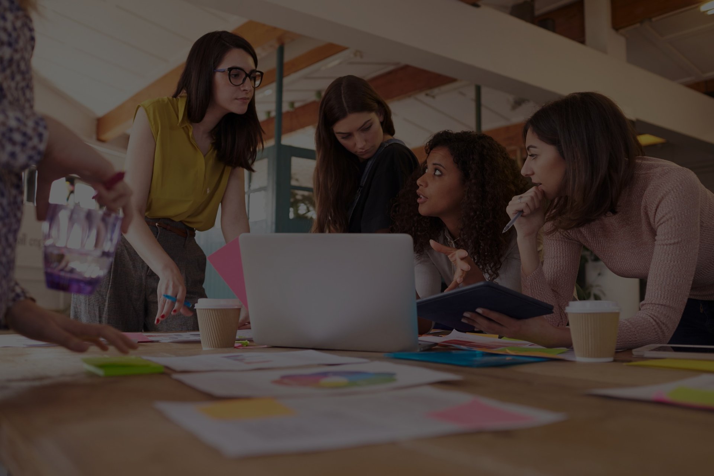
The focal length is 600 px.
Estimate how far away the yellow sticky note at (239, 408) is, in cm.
49.1
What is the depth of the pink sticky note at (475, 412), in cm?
48.1
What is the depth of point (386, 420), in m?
0.465
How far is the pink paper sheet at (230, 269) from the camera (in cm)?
132.0
